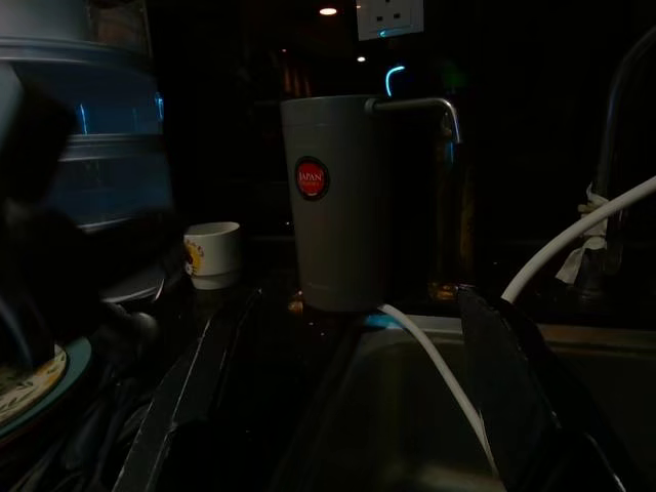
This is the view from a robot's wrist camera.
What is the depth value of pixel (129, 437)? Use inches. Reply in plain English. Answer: 11.6 inches from the camera.
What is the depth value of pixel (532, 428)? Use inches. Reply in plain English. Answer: 2.7 inches from the camera.
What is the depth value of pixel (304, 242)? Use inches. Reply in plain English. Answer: 19.7 inches from the camera.
